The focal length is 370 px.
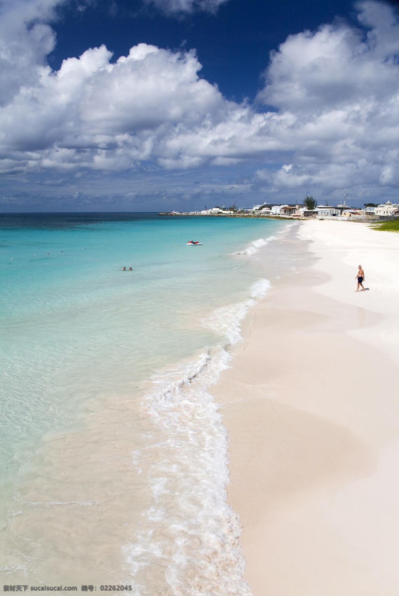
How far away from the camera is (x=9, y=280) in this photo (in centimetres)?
2338

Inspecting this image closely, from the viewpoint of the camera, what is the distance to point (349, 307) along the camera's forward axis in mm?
15531

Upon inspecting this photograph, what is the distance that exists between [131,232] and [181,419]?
70.9 metres

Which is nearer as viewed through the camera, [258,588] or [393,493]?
[258,588]

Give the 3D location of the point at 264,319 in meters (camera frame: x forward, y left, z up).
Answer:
(14.39, -2.56, -0.83)

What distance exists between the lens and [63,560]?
4668 millimetres

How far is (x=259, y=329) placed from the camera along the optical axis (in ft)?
43.3

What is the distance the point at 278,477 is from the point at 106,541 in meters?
2.71

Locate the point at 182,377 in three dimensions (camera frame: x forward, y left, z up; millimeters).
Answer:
(9422, 439, -2044)

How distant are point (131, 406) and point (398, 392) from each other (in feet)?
19.9

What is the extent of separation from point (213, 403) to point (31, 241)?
2057 inches

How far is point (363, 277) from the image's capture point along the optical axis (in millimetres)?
18891

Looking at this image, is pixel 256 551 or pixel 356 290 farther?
pixel 356 290

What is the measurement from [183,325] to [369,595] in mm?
10192

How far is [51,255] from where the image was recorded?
36.9 metres

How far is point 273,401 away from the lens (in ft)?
26.9

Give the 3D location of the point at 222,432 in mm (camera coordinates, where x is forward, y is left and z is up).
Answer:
(7125, -441, -2609)

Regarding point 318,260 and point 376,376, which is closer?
point 376,376

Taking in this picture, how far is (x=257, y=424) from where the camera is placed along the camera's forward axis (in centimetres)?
737

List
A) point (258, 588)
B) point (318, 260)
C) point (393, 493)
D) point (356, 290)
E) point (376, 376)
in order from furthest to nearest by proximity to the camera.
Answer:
point (318, 260) > point (356, 290) > point (376, 376) > point (393, 493) > point (258, 588)

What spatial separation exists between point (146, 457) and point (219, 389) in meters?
2.85

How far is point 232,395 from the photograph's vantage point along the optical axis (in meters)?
8.55

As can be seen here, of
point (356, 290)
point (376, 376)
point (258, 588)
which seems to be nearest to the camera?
point (258, 588)
